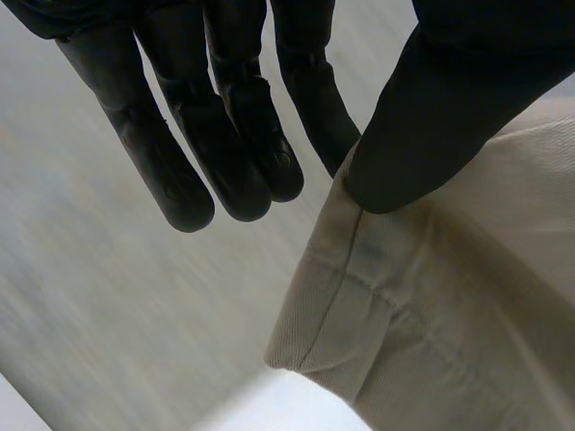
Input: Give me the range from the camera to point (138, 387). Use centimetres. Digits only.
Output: 63.1
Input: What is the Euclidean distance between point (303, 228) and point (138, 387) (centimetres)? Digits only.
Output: 39.5
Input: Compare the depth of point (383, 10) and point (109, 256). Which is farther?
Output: point (383, 10)
